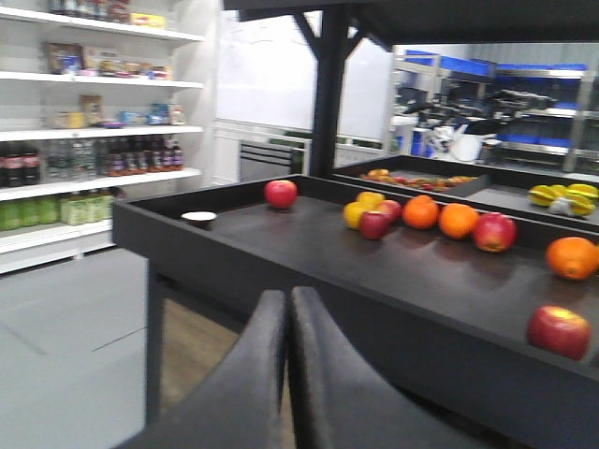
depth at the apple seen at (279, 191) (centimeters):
138.5
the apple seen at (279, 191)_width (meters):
0.097
